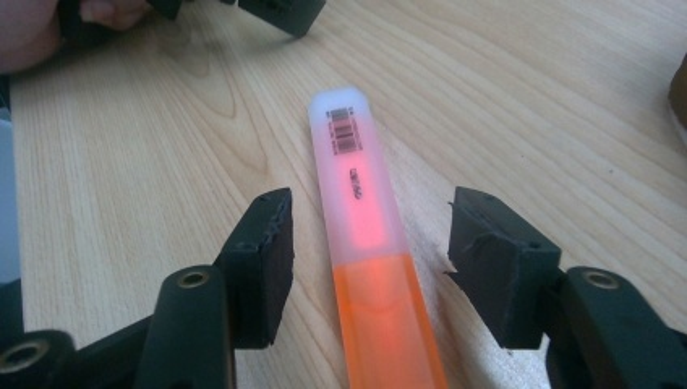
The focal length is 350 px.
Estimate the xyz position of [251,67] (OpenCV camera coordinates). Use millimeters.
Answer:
(-49, -68, 189)

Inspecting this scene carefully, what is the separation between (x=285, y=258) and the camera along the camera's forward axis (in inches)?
3.39

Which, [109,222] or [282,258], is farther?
[109,222]

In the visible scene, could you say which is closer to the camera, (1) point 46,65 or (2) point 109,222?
(2) point 109,222

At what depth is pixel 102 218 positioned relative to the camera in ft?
0.474

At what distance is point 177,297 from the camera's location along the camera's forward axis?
61 millimetres

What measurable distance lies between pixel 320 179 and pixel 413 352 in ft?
0.221

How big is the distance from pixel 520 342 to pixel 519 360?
3.3 centimetres

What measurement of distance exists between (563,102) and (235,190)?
5.61 inches

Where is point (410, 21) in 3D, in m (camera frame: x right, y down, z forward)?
(0.038, -0.095, 0.194)

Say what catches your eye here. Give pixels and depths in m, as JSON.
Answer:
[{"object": "orange marker", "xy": [365, 235], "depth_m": 0.111}]

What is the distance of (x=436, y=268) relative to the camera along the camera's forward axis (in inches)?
4.57

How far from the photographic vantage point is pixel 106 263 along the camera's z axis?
0.132m

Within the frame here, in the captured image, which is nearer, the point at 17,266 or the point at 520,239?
the point at 520,239

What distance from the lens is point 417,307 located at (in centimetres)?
9.9

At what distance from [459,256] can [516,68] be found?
116 mm

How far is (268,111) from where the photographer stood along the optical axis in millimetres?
168

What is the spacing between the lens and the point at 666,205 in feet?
0.389
